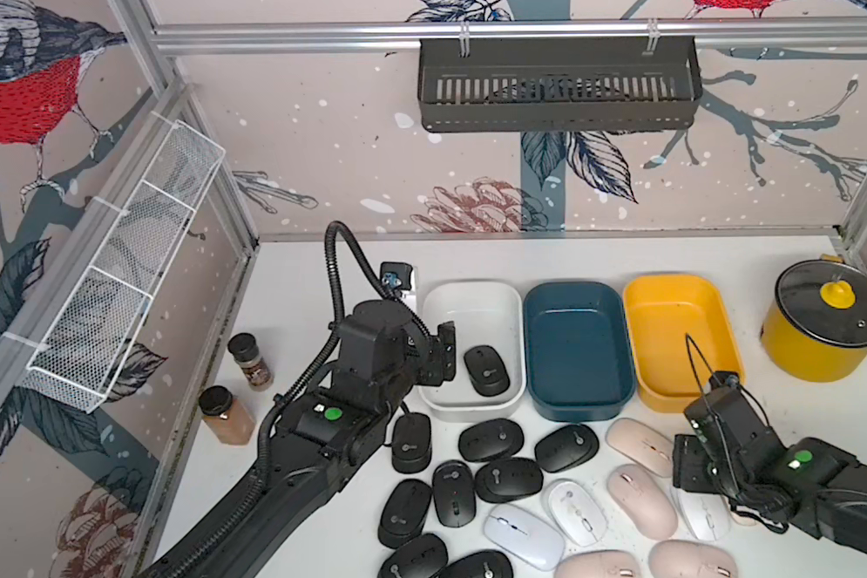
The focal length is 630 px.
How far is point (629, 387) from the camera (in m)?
0.943
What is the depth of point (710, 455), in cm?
68.4
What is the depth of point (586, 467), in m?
0.922
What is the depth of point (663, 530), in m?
0.862
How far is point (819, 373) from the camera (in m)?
1.021
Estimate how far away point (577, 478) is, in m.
0.920
